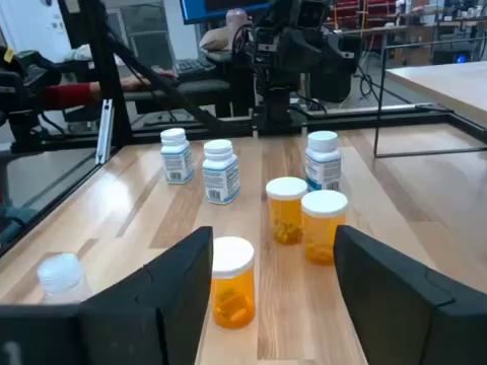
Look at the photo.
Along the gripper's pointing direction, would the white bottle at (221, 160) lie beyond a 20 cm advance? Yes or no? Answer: Yes
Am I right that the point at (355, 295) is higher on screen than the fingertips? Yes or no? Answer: No
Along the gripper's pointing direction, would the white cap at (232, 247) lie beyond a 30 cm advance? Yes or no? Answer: No
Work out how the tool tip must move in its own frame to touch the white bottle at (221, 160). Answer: Left: 4.3 cm; down: 7.2 cm; forward: 34.1 cm
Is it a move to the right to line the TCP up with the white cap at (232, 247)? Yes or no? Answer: No
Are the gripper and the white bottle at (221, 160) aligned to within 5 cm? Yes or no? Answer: No
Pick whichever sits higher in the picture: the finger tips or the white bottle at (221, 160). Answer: The white bottle at (221, 160)
